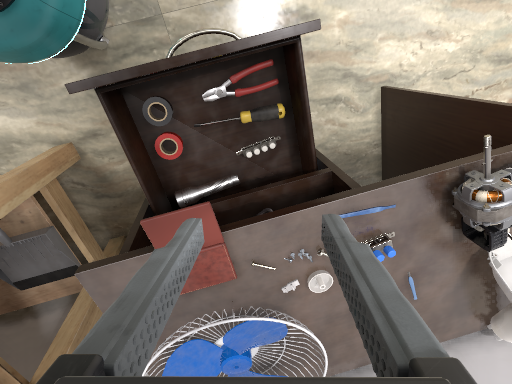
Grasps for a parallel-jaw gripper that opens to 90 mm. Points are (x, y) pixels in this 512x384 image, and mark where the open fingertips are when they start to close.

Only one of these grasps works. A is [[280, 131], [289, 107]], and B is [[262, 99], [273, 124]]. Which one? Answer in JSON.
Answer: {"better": "B", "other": "slips"}

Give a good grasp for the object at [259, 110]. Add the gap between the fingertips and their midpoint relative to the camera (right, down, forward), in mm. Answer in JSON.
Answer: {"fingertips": [[251, 103], [256, 125]], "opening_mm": 51, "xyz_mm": [-4, -182, 632]}

